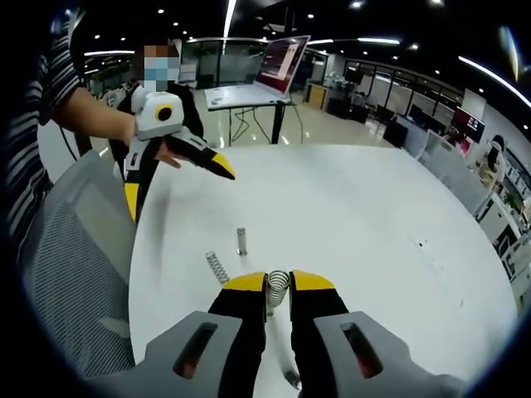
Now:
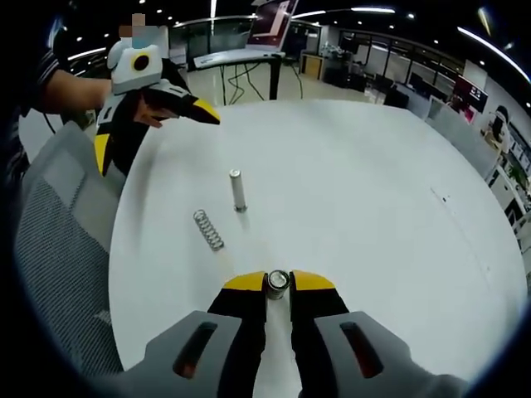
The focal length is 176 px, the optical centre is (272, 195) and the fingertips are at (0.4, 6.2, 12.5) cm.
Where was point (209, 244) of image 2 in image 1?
[217, 278]
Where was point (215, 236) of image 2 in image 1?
[222, 273]
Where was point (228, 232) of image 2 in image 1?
[232, 270]
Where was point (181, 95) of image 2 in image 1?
[200, 148]
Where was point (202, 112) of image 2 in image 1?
[219, 167]
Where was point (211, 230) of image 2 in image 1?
[219, 267]
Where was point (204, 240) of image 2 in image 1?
[213, 275]
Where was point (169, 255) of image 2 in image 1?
[185, 284]
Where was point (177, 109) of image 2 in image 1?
[197, 159]
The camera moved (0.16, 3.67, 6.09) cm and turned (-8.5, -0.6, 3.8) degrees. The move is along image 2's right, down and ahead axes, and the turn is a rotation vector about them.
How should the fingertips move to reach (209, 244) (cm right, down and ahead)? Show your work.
In image 1: (217, 278)
Lens distortion: too large to triangulate
Depth by eye ≈ 17.8 cm
Right of the camera ≈ -6.9 cm
Down from the camera ≈ 5.3 cm
From the fingertips = (right, down, depth) - fingertips = (-6.9, 5.3, 17.8) - (0.4, 6.2, 12.5) = (-7.3, -0.9, 5.3) cm
Between the fingers? no
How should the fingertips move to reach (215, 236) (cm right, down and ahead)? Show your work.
In image 1: (222, 273)
Lens distortion: too large to triangulate
Depth by eye ≈ 17.9 cm
Right of the camera ≈ -6.1 cm
Down from the camera ≈ 4.4 cm
From the fingertips = (right, down, depth) - fingertips = (-6.1, 4.4, 17.9) - (0.4, 6.2, 12.5) = (-6.5, -1.8, 5.4) cm
Between the fingers? no
